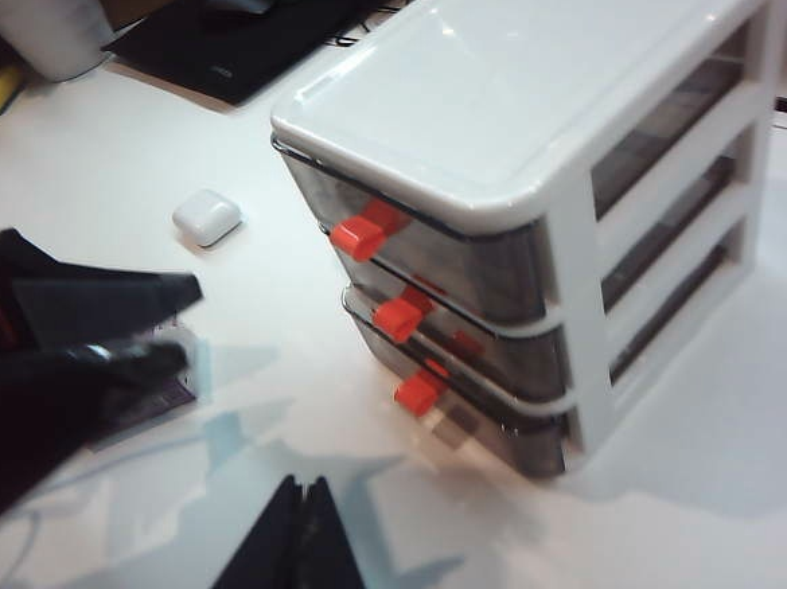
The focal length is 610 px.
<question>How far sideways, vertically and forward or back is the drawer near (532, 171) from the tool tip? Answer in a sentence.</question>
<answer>In gripper coordinates, the offset from the fingertips to the drawer near (532, 171) is 2.2 in right, 0.5 in up and 4.1 in forward.</answer>
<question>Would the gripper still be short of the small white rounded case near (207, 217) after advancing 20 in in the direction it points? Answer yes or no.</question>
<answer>no</answer>
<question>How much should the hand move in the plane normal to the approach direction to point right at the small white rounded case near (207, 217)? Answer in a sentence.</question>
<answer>In the gripper's frame, pointing the fingers straight at the small white rounded case near (207, 217) calls for a shift of 4.7 in left and 5.3 in down.</answer>
